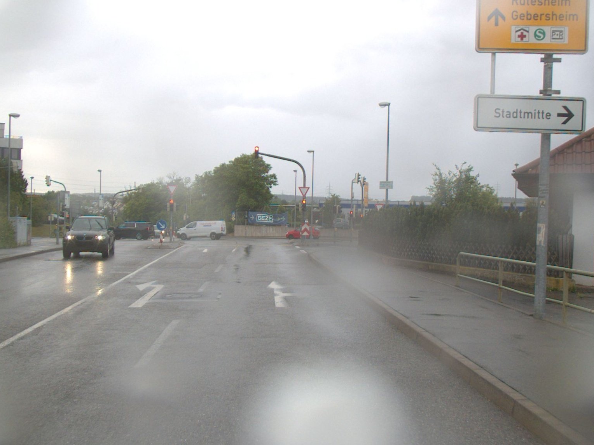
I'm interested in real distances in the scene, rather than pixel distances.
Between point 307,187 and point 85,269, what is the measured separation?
2257cm

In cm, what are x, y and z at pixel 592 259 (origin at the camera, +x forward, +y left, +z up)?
(1588, -737, -88)

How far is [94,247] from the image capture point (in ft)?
81.6

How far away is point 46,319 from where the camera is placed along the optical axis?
9.35 metres

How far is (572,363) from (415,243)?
12826 mm

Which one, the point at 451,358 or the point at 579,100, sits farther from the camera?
the point at 579,100

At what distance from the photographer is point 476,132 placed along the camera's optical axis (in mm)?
9192

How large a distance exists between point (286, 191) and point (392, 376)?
35.8 meters

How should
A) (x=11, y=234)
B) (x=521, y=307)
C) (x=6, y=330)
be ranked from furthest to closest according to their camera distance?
1. (x=11, y=234)
2. (x=521, y=307)
3. (x=6, y=330)

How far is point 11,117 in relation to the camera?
40.2 metres

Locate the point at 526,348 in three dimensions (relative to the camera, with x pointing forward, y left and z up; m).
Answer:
(7.02, -2.53, -1.33)

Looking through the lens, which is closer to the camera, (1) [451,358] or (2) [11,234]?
(1) [451,358]

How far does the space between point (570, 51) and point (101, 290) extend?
10.0 meters

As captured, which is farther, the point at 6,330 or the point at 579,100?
the point at 579,100

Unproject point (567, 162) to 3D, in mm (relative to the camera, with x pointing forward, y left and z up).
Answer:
(15951, -6795, 1442)

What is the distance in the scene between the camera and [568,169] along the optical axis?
1586cm

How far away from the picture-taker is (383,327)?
9.06 meters

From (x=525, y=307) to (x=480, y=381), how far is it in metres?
5.63

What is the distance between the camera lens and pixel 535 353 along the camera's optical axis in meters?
6.77

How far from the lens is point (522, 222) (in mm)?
14967

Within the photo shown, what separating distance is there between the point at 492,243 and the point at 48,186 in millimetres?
56437

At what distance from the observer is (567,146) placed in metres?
16.1

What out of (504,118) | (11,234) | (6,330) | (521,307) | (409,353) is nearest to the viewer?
(409,353)
